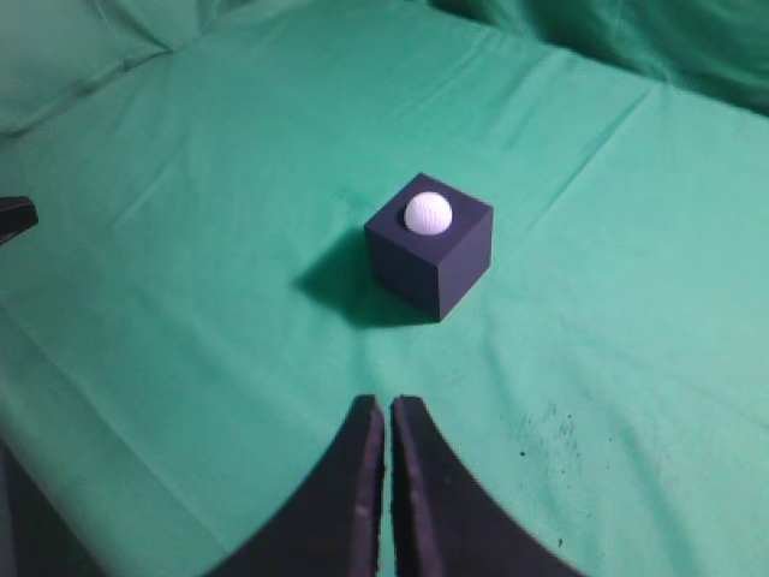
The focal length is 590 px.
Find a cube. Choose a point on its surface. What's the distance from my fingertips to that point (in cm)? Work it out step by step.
Where the fingertips would meet: at (381, 390), depth ≈ 12.1 cm
Cube: at (440, 260), depth ≈ 47.0 cm
Ahead = object depth − fingertip depth = 47.0 − 12.1 = 34.9 cm
Right of the fingertips ≈ 4.4 cm
Down from the fingertips ≈ -3.1 cm
Straight-line distance = √(ahead² + right² + down²) = √(34.9² + 4.4² + (-3.1)²) = 35.3 cm
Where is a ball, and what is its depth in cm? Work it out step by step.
Location: (429, 213)
Edges: (404, 213), (452, 213)
Size in pixels = 452 − 404 = 48 px
Physical size ≈ 4.0 cm
Distance = focal length × physical size ÷ size in pixels = 590 × 4.0 ÷ 48 = 49.2 cm
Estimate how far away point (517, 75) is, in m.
0.75
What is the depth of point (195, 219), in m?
0.66
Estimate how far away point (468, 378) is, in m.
0.49
